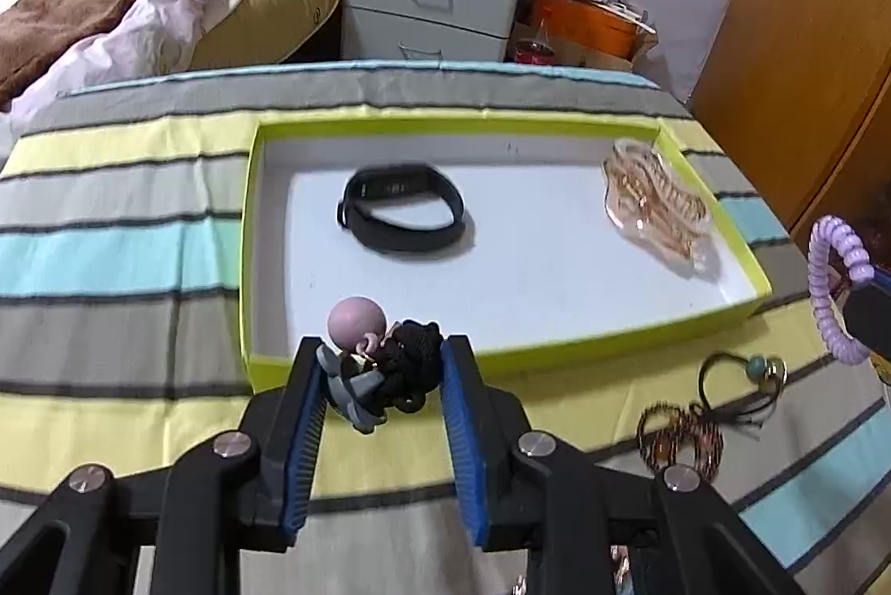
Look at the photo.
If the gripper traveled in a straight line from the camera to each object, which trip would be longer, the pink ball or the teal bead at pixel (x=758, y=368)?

The teal bead.

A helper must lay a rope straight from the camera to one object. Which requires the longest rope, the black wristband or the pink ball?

The black wristband.

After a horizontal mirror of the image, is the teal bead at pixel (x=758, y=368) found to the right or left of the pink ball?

Left.

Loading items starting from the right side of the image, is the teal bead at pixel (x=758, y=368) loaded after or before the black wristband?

Before.

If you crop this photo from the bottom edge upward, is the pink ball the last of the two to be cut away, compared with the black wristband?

No.

